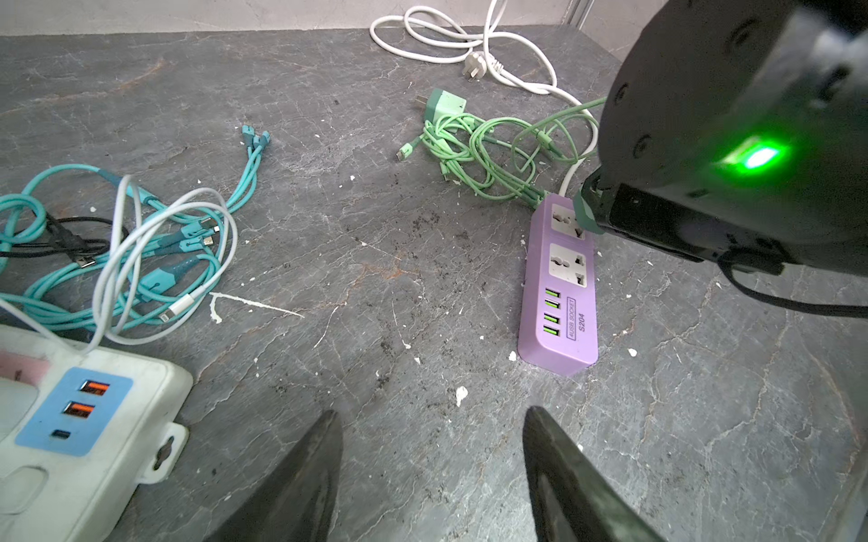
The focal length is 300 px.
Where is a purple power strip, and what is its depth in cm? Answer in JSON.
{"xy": [559, 303], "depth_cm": 23.9}
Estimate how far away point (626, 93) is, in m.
0.102
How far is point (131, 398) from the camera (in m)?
0.158
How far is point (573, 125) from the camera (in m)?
0.447
